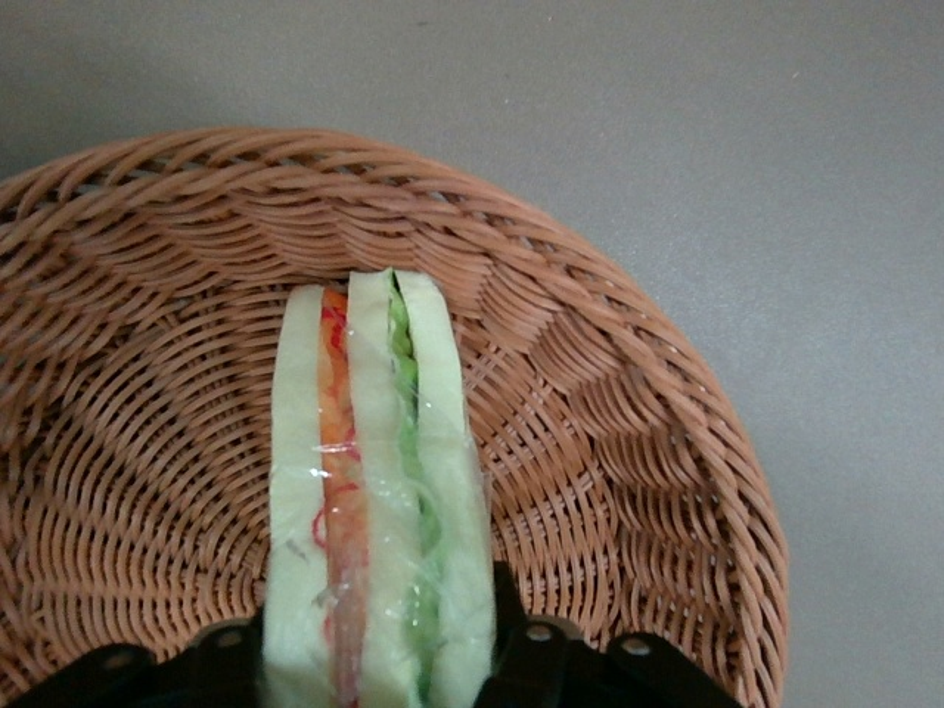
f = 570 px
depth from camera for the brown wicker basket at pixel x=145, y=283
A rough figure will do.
7 inches.

